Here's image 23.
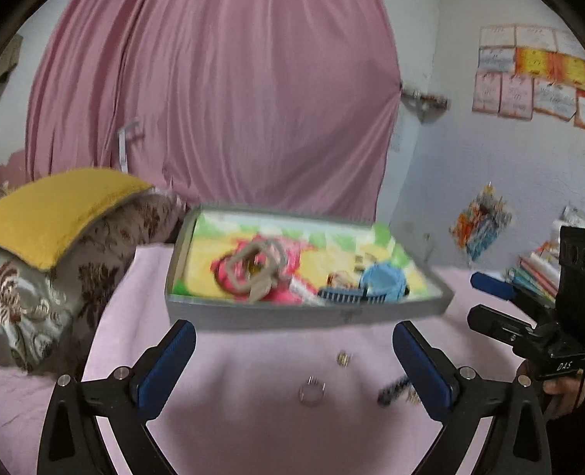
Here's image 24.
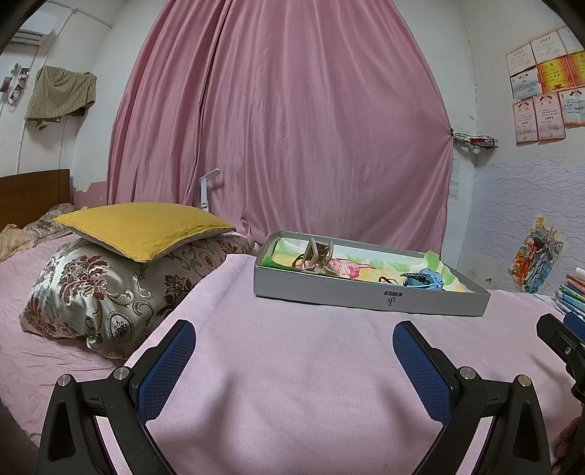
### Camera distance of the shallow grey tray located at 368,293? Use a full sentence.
Along the camera's viewing axis, the shallow grey tray located at 368,293 is 0.260 m out.

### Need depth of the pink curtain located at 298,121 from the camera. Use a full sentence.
The pink curtain located at 298,121 has a depth from the camera of 1.304 m.

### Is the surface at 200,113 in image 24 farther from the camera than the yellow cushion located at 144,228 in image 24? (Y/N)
Y

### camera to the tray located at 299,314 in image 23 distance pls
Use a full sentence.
The tray located at 299,314 in image 23 lies at roughly 0.198 m from the camera.

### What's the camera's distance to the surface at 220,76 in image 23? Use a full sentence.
The scene depth at the surface at 220,76 in image 23 is 0.988 m.

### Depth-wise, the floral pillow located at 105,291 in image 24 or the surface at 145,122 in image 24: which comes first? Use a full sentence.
Of the floral pillow located at 105,291 in image 24 and the surface at 145,122 in image 24, nearest the camera position is the floral pillow located at 105,291 in image 24.

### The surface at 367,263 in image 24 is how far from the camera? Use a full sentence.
The depth of the surface at 367,263 in image 24 is 0.461 m.

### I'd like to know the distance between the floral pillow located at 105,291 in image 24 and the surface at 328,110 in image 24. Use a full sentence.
Going straight from the floral pillow located at 105,291 in image 24 to the surface at 328,110 in image 24 covers 1.355 m.

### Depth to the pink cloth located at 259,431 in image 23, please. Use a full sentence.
The camera is separated from the pink cloth located at 259,431 in image 23 by 0.117 m.

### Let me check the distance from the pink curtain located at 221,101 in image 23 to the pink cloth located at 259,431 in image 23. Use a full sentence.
The actual distance between the pink curtain located at 221,101 in image 23 and the pink cloth located at 259,431 in image 23 is close to 1.307 m.

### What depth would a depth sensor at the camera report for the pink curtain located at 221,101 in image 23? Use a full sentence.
Measured from the camera, the pink curtain located at 221,101 in image 23 is 1.058 m away.

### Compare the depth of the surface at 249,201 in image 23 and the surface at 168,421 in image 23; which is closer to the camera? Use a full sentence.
Of the surface at 249,201 in image 23 and the surface at 168,421 in image 23, the shallower in depth is the surface at 168,421 in image 23.

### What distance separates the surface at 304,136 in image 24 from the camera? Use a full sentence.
Relative to the camera, the surface at 304,136 in image 24 sits at a depth of 1.318 m.

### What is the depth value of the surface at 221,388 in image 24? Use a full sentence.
The camera is separated from the surface at 221,388 in image 24 by 0.129 m.

